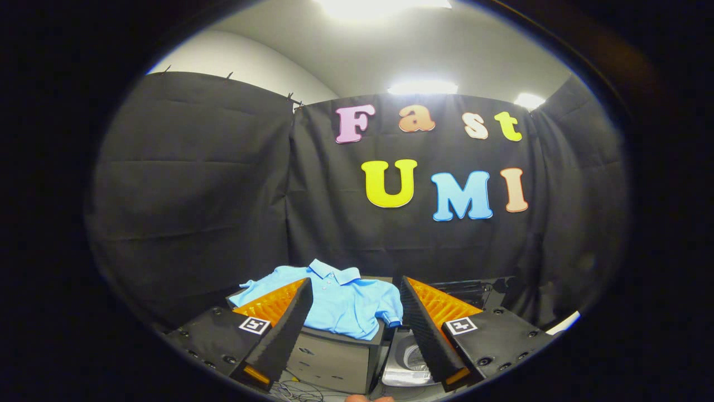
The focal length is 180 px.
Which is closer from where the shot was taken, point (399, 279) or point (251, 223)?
point (251, 223)

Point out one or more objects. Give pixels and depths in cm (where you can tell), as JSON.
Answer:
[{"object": "dark slatted panel", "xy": [471, 288], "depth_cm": 41.4}, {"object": "washing machine", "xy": [406, 359]}, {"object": "light blue polo shirt", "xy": [351, 304], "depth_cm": 34.9}, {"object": "grey box", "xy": [334, 357]}]

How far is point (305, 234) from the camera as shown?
1.041m

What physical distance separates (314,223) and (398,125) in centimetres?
85.5

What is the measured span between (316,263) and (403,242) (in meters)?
0.599

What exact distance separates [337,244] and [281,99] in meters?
1.259

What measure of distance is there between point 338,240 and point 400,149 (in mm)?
715

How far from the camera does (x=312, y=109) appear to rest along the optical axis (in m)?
1.100

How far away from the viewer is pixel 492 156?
2.797 feet

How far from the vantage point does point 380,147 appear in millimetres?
1045

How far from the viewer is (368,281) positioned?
463mm

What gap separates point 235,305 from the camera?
302 mm

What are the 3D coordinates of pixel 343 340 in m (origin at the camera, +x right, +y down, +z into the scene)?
(-0.034, 0.275, 0.248)

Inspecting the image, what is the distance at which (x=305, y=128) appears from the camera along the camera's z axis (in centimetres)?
108.7

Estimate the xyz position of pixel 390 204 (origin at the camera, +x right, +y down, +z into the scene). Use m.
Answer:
(0.163, -0.032, 1.032)

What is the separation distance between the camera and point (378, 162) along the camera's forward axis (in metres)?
1.047

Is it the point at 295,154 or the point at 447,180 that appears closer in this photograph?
the point at 447,180
